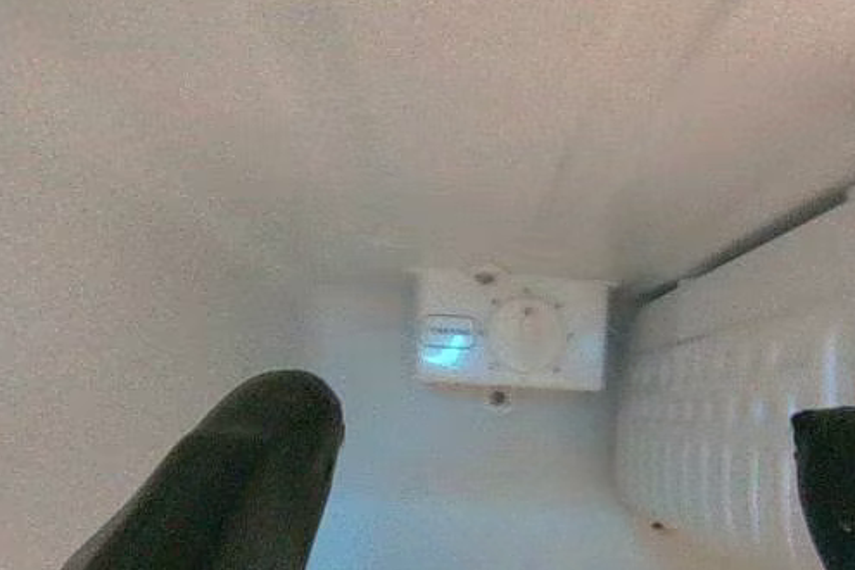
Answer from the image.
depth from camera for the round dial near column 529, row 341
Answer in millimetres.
284 mm or so.
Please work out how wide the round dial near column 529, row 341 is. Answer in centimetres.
Around 3.0 cm, I'd say.
